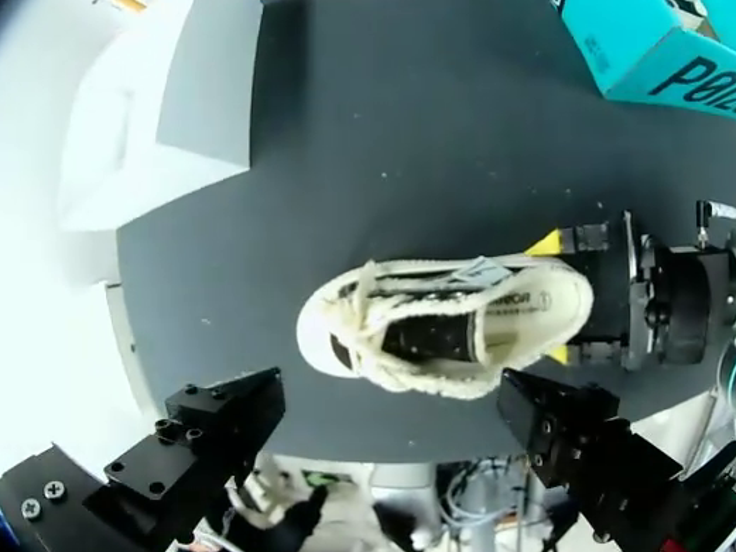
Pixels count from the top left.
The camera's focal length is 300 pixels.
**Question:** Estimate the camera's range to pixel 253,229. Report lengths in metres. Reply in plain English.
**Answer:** Measured from the camera, pixel 253,229 is 0.322 metres away.

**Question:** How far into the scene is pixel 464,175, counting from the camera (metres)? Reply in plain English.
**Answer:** The z-distance from the camera to pixel 464,175 is 0.256 metres.

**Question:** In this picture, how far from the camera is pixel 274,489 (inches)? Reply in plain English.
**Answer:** The estimated depth of pixel 274,489 from the camera is 51.3 inches.

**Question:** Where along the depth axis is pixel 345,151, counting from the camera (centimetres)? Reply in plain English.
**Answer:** Pixel 345,151 sits 28.4 centimetres from the camera.

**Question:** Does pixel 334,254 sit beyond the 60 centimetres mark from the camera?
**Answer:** no

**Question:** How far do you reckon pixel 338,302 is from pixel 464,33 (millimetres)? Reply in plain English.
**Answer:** distance from pixel 338,302 to pixel 464,33 is roughly 311 millimetres

